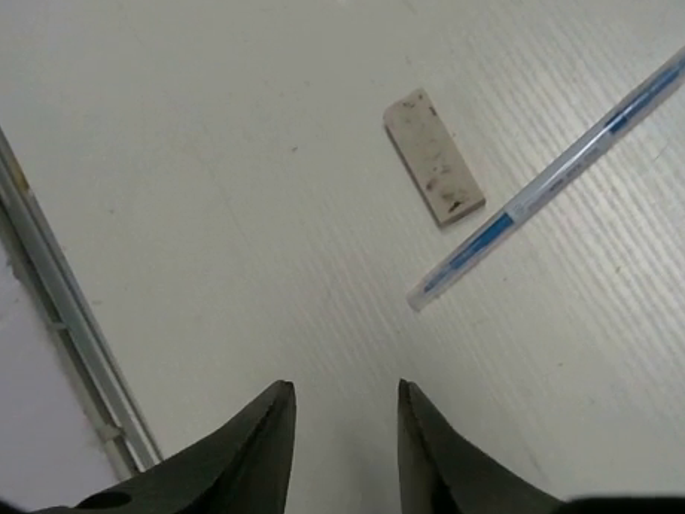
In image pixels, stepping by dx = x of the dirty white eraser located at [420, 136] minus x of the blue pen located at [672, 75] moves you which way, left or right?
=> left
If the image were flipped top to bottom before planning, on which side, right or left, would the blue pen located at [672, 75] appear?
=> right
